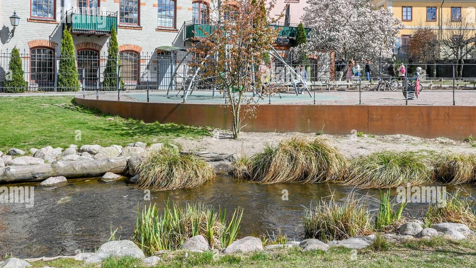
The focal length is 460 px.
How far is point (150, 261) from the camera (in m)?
5.14
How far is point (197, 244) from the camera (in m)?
6.05
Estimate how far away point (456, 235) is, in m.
6.02
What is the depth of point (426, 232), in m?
6.19
